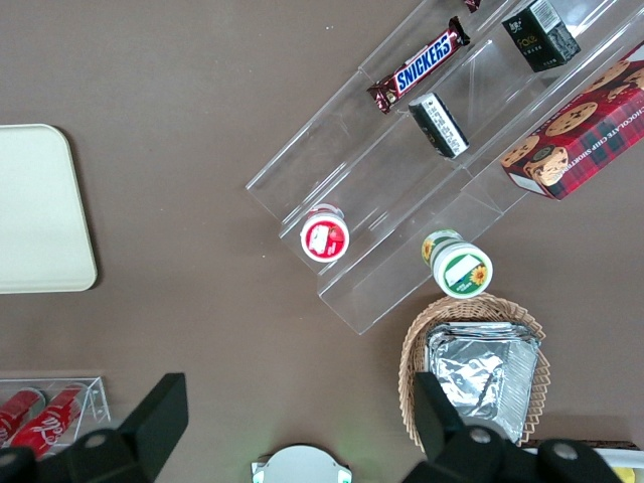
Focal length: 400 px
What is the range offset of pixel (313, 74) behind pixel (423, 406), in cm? 42.1
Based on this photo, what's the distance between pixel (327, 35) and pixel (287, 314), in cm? 41.4
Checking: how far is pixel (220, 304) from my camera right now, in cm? 64.2
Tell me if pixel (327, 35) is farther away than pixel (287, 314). Nope
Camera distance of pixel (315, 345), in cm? 66.1
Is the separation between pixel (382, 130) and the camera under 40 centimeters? Nope
